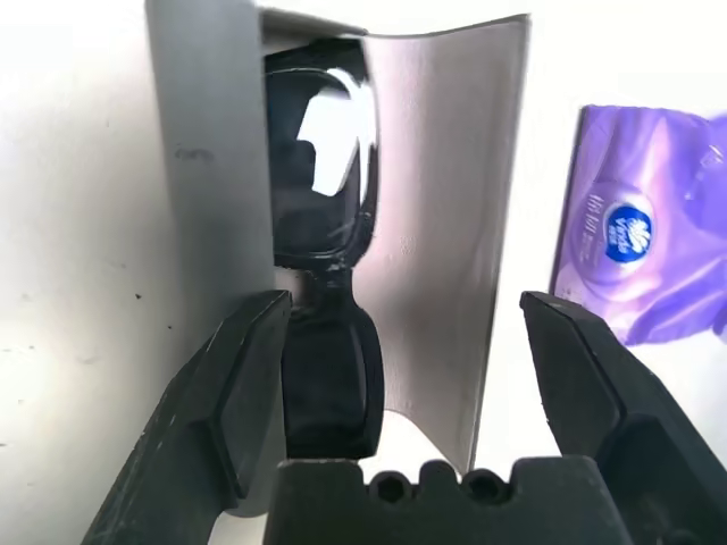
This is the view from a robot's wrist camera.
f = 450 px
The camera is separated from the black sunglasses @ (326,240) by 12.6 centimeters.
The camera is separated from the point at (177,517) by 6.8 centimeters.
The camera is separated from the point at (348,22) by 13.7 centimeters.
The camera is separated from the point at (231,371) by 8.5 centimeters.
The camera is separated from the point at (287,130) by 11.5 centimeters.
The camera is separated from the point at (356,393) by 14.7 centimeters.
The point at (549,492) is at a depth of 5.8 centimeters.
